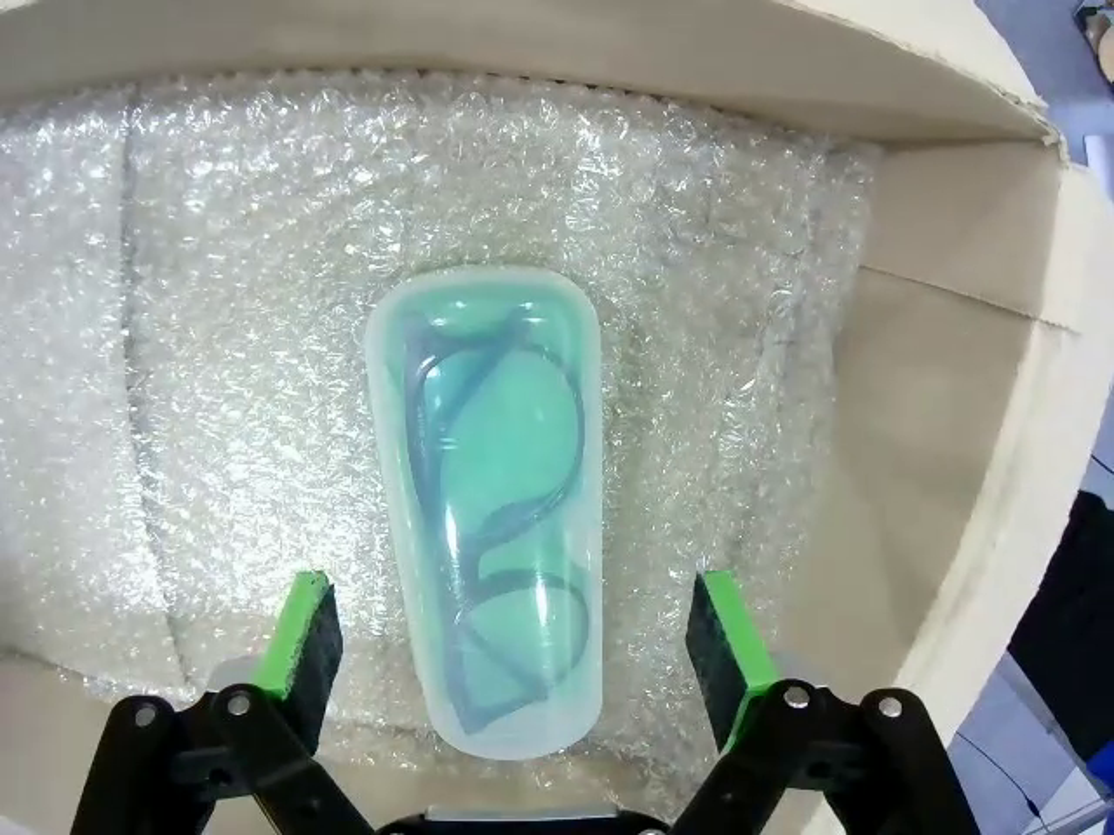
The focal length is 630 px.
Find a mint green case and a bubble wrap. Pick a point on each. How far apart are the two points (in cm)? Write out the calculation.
Mint green case: pixel (481, 352), depth ≈ 16.4 cm
Bubble wrap: pixel (288, 195), depth ≈ 15.9 cm
Offset across the image ≈ 7.2 cm
Depth offset = 16.4 − 15.9 = 0.5 cm
Straight-line distance = √(offset across the image² + depth offset²) = √(7.2² + 0.5²) = 7.2 cm
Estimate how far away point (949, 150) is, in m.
0.115
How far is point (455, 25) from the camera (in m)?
0.108
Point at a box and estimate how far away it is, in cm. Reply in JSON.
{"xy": [977, 352], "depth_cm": 11.3}
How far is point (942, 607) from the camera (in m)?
0.124
